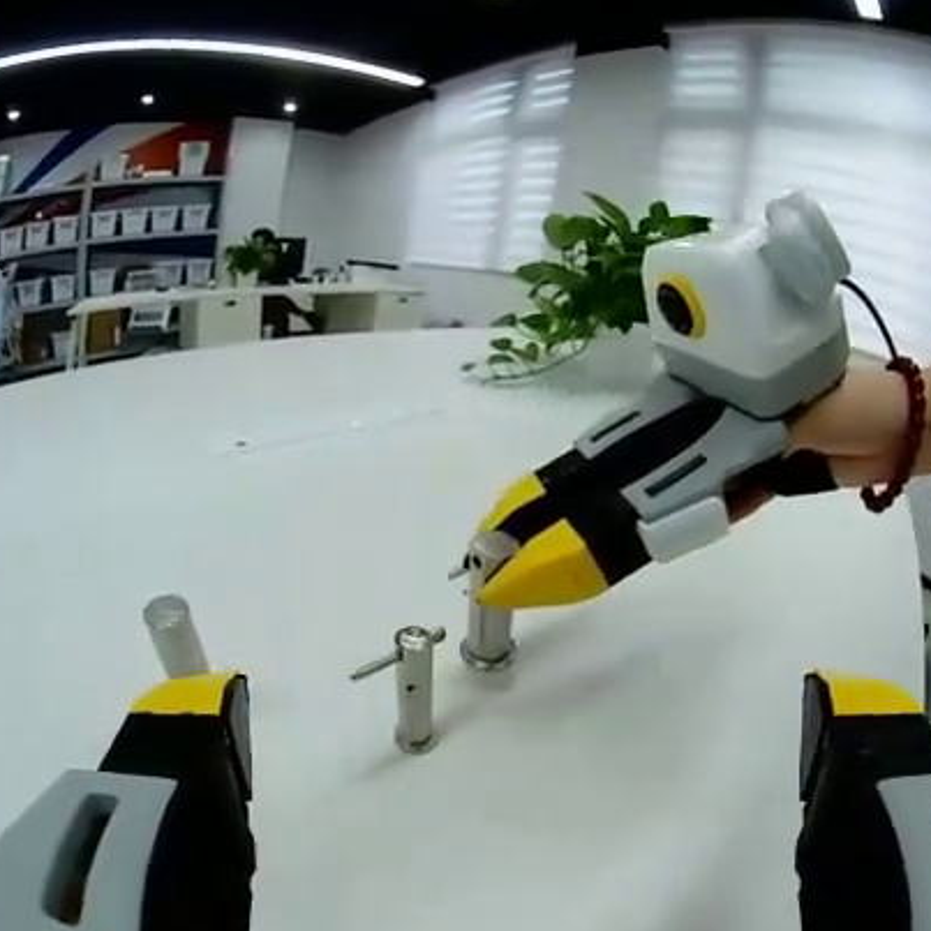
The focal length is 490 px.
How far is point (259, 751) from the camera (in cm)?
15.9
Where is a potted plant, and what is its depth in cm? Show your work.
Pixel: (585, 294)
Opposite edges: (540, 261), (634, 326)
Span in the image = √((634 − 540)² + (326 − 261)²) = 114 px
True span ≈ 19.6 cm
Distance from the camera = focal length × true span ÷ span in the image = 490 × 19.6 ÷ 114 = 84.2 cm
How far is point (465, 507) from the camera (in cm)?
39.0
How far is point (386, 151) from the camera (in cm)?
408.3
